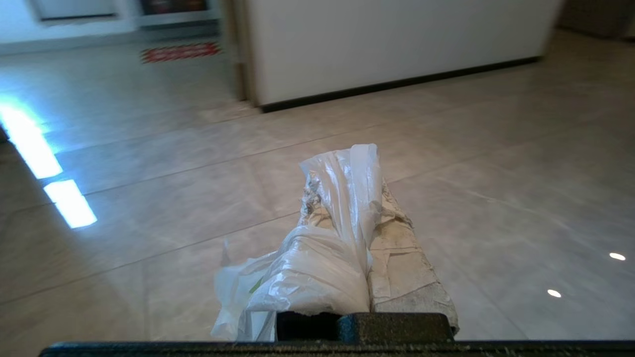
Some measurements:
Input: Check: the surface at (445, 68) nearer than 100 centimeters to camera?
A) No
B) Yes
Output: A)
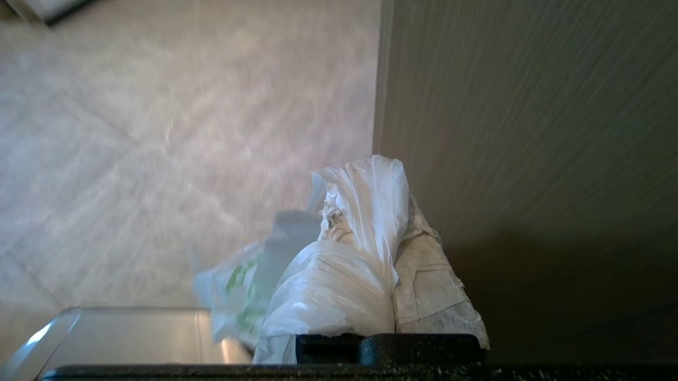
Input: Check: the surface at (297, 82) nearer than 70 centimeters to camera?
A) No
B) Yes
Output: A)
